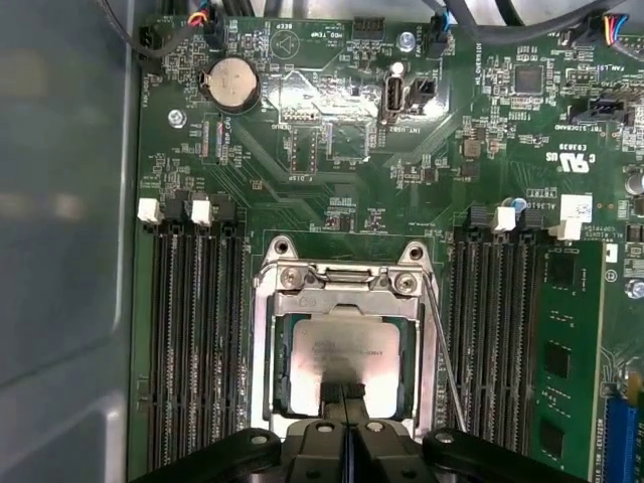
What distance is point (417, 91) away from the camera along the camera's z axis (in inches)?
6.22

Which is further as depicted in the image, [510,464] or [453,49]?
[453,49]

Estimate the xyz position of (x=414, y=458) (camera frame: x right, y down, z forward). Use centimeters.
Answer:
(2.2, 5.0, 9.3)

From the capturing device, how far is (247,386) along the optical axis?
0.546ft

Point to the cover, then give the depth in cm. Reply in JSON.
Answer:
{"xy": [347, 301], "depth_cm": 16.0}

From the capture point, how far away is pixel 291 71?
166mm

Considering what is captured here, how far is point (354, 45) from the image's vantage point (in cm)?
16.6

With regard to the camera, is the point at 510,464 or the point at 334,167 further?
the point at 334,167

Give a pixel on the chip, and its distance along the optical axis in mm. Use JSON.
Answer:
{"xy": [347, 351], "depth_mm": 159}

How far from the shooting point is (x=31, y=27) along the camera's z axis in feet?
0.36

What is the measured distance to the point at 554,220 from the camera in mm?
165

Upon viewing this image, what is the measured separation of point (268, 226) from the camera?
167 mm

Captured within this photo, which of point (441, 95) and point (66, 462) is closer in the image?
point (66, 462)

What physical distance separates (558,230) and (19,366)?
18.1cm

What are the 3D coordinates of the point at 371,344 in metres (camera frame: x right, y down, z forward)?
(0.021, 0.039, 0.159)

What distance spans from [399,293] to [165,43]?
0.14 metres

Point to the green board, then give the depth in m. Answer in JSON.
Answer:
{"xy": [332, 171], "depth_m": 0.166}

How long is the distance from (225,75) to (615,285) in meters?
0.18

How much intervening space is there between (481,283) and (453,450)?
0.257 ft

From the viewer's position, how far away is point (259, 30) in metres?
0.17
